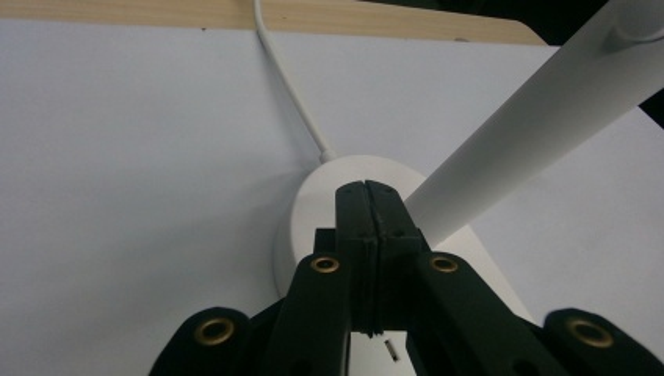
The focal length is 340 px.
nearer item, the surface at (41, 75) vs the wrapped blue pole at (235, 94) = wrapped blue pole not visible
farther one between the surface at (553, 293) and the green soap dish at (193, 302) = not found
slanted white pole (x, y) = (531, 133)
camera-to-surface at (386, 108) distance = 259 mm
